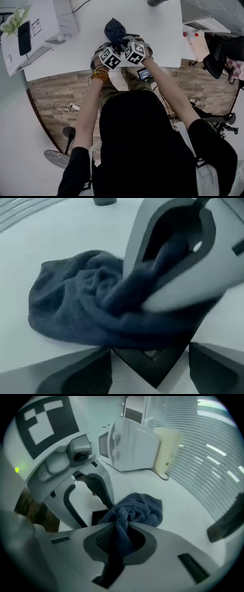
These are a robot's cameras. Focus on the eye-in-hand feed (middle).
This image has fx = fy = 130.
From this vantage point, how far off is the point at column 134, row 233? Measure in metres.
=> 0.112 m
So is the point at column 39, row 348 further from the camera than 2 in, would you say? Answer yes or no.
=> Yes
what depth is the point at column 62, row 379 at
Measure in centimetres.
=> 3.9 cm
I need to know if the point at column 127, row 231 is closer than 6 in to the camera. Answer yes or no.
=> No
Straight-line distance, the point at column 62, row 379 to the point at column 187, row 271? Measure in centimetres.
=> 9.5 cm
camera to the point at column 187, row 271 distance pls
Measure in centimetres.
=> 8.6 cm
